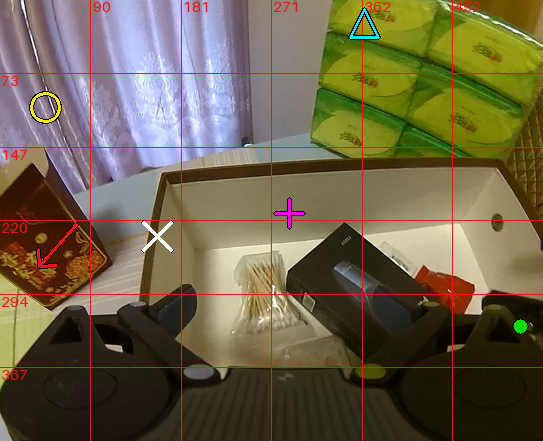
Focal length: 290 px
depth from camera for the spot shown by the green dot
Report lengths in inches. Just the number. 2.5
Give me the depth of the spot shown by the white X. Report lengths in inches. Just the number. 7.9
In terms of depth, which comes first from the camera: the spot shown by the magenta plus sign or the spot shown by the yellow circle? spot shown by the magenta plus sign
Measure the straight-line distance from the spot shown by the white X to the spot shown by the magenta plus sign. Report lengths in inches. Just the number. 5.1
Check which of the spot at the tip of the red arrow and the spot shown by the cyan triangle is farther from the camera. spot shown by the cyan triangle
